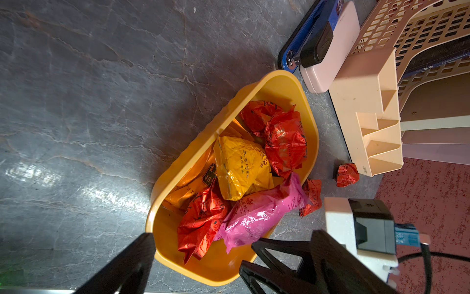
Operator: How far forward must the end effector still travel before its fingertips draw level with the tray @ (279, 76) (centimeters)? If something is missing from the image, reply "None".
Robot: 14.7
